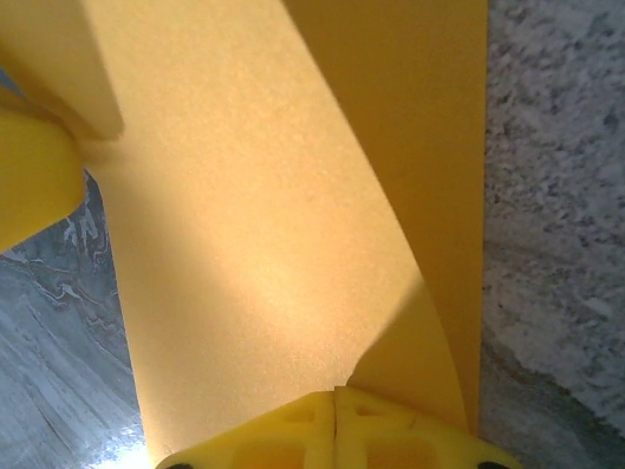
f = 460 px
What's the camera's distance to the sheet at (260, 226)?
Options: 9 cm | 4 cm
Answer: 9 cm
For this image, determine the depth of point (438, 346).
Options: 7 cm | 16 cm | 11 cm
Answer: 7 cm
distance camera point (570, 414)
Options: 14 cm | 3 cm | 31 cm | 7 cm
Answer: 7 cm
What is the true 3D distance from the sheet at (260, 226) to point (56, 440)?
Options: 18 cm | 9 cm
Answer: 18 cm
